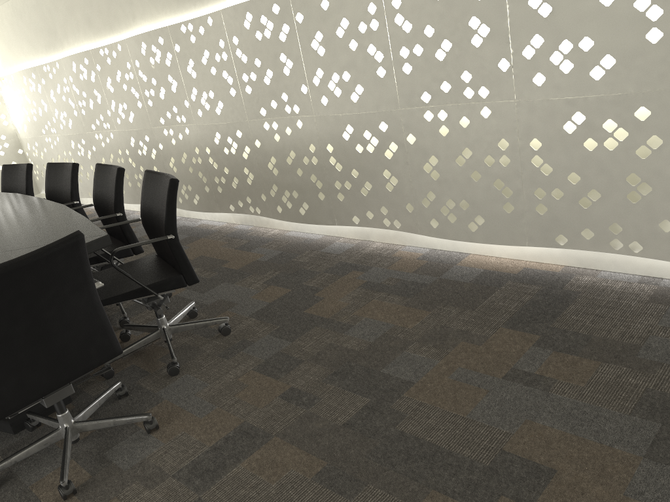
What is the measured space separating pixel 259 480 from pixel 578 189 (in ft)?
5.42

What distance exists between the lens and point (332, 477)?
5.40ft

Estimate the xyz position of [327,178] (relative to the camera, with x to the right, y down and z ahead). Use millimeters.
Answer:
(-43, -418, 3322)

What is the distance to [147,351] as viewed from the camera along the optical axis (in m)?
2.62

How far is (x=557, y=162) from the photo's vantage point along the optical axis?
2357 millimetres

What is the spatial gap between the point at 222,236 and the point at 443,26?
219 centimetres

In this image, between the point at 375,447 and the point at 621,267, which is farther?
the point at 621,267

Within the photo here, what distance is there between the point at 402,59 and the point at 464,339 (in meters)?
1.32

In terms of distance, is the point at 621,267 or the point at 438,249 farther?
the point at 438,249

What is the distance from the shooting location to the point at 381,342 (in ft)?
7.50

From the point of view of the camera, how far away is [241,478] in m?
1.72

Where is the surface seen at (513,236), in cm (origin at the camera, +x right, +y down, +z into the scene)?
(81, -6, 263)

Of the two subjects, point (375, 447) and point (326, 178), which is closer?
point (375, 447)

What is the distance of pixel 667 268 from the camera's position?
7.54ft

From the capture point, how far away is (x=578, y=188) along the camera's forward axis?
2347 millimetres

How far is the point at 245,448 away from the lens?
6.05ft

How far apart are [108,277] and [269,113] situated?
58.8 inches

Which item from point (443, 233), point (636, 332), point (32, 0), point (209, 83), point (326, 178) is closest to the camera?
point (636, 332)

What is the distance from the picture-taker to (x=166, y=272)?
242 cm

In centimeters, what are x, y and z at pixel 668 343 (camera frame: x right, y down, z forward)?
(110, 31, 192)

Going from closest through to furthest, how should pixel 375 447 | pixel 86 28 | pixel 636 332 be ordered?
1. pixel 375 447
2. pixel 636 332
3. pixel 86 28

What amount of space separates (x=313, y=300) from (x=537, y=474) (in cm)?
146

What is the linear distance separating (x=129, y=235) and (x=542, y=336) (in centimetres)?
200
